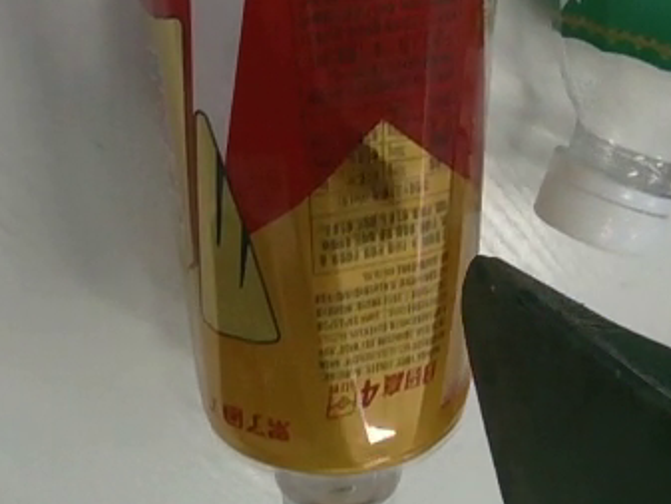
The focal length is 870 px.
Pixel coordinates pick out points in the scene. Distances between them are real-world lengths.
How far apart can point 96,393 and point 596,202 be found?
13.9 cm

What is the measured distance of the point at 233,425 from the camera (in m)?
0.194

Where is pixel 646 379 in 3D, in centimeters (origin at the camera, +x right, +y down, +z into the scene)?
(3.1, 1.3, 9.4)

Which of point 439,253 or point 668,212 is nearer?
point 439,253

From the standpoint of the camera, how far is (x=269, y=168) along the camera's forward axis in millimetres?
155

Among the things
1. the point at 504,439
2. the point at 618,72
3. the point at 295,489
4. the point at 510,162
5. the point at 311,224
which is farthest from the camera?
the point at 510,162

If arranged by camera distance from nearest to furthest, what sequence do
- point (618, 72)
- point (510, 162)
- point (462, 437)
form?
point (618, 72) → point (510, 162) → point (462, 437)

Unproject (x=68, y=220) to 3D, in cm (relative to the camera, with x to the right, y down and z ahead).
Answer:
(-6.7, -0.8, 21.1)

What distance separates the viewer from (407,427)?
190 millimetres

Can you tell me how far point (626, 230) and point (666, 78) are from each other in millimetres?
38

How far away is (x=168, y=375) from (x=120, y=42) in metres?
0.095

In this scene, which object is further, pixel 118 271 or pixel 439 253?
pixel 118 271

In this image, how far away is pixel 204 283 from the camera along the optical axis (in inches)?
7.02

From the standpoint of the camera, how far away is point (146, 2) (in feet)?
0.502

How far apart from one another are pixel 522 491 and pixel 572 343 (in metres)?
0.030

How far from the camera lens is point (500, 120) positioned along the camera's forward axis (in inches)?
9.50

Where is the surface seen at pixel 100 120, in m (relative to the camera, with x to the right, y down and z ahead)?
(-0.057, -0.032, 0.203)

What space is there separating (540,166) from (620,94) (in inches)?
2.20

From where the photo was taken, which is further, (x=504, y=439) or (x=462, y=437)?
(x=462, y=437)

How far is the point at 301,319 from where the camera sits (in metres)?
0.170

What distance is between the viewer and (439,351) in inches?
7.27

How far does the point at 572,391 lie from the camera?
4.14 inches

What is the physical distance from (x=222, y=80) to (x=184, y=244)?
4.4 cm
